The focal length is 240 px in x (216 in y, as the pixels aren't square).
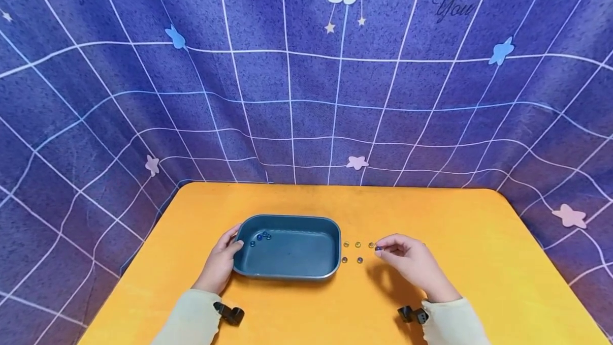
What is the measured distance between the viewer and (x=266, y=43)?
0.46m

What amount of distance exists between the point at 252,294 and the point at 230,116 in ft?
1.48

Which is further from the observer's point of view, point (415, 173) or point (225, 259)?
point (415, 173)

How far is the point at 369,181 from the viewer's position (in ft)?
2.46

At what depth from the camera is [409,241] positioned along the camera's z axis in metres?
0.45

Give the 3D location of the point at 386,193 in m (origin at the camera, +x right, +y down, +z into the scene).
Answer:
(0.247, 0.072, 0.735)

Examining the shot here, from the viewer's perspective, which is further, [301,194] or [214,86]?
[301,194]

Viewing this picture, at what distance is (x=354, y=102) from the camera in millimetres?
518

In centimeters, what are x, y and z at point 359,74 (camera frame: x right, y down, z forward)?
(10.4, -20.9, 46.5)

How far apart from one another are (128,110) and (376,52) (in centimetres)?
57.9

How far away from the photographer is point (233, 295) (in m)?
0.53

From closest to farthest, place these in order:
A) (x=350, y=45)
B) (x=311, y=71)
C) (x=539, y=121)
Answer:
1. (x=350, y=45)
2. (x=311, y=71)
3. (x=539, y=121)

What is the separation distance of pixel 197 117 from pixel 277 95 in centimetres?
21.9

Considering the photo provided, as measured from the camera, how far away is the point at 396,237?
0.47 m

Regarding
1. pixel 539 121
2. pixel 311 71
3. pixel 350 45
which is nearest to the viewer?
pixel 350 45

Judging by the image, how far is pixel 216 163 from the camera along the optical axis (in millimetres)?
734

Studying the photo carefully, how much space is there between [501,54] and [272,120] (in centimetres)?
47.8

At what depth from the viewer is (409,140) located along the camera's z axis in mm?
586

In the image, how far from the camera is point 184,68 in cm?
51.9

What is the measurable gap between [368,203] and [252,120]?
41.0 cm

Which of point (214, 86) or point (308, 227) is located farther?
point (308, 227)

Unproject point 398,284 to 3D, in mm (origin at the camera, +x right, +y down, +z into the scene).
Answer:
(203, 274, 528)

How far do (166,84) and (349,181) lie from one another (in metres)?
0.55
